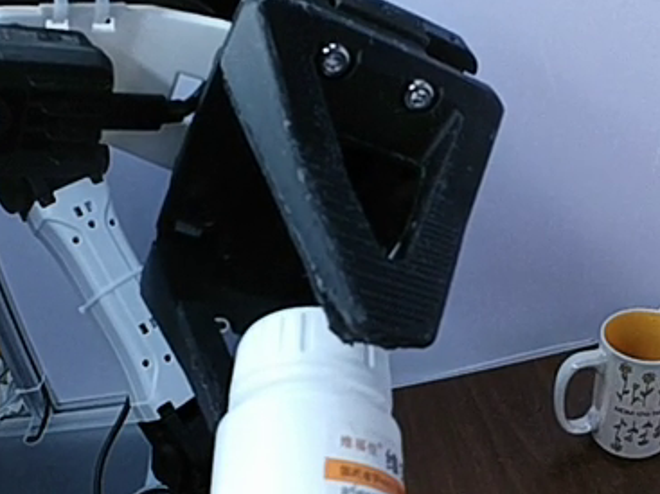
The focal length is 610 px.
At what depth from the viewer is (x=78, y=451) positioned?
25.01 inches

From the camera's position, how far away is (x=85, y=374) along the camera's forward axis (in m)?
0.700

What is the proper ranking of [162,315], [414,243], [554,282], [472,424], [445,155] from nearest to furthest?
[414,243]
[445,155]
[162,315]
[472,424]
[554,282]

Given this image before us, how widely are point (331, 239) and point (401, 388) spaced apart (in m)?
0.602

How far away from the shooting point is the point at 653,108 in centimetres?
63.8

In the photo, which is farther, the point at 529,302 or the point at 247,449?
the point at 529,302

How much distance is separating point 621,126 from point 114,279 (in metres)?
0.563

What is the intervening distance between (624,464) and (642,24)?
1.546 ft

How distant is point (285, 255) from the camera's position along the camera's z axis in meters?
0.173

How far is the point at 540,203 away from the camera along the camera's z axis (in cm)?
67.2

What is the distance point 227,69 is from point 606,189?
2.107 feet

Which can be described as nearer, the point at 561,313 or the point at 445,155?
the point at 445,155

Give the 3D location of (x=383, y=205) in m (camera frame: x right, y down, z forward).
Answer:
(0.013, -0.010, 0.141)

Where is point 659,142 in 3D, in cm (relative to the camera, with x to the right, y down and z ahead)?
(39.5, -12.6, 65.5)

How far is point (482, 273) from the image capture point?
698 millimetres

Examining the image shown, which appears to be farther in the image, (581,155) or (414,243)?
(581,155)

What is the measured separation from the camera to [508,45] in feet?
1.965

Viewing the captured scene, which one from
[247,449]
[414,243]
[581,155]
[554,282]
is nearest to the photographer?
[247,449]

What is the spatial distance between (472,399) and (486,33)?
1.271 feet

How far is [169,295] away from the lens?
15.3 cm

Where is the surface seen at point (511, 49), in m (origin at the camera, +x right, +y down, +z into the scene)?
(0.192, -0.207, 0.601)

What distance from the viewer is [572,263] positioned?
70.4cm

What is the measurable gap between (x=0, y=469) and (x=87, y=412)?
0.440 feet
